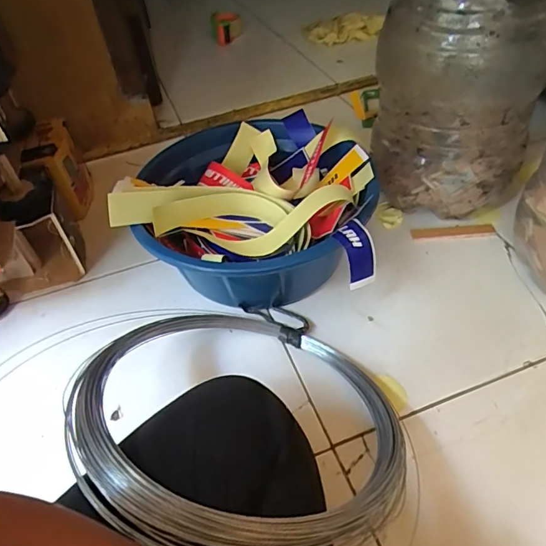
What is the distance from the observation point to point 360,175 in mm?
679

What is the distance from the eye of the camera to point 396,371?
592 mm

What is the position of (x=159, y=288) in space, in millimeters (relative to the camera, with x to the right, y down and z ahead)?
(-185, 25, 729)

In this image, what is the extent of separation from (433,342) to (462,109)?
0.322 metres

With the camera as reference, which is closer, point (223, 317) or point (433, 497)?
point (433, 497)

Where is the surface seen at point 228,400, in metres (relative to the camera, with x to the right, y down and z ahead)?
(-0.043, 0.122, 0.433)

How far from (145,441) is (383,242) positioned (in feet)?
1.651

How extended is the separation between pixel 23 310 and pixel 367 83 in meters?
0.901

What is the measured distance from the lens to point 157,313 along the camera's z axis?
646mm

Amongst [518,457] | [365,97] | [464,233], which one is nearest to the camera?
[518,457]

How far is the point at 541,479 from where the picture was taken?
486 mm

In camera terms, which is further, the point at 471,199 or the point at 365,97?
the point at 365,97

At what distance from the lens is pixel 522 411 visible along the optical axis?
0.538 metres

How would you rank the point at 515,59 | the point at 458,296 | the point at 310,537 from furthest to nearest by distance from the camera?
the point at 458,296, the point at 515,59, the point at 310,537

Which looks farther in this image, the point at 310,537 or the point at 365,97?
the point at 365,97

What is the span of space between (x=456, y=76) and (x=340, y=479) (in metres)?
0.518

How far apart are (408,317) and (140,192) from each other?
412 mm

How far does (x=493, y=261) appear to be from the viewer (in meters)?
0.703

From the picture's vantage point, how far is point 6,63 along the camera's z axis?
2.083 feet

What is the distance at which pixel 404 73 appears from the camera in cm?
63.9

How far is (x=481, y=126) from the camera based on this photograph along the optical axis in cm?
63.3

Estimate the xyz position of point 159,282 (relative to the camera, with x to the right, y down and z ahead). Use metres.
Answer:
(-0.187, 0.015, 0.739)

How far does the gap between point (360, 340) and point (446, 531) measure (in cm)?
24.3
